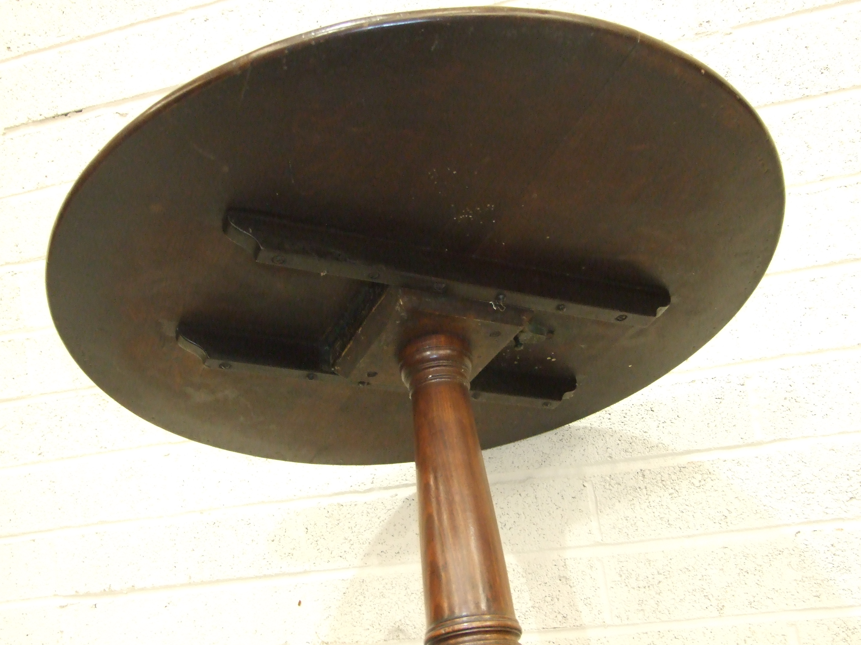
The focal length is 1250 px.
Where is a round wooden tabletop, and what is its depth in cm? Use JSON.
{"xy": [419, 183], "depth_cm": 128.5}
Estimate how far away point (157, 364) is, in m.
1.480
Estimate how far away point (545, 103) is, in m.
1.215
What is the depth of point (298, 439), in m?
1.661
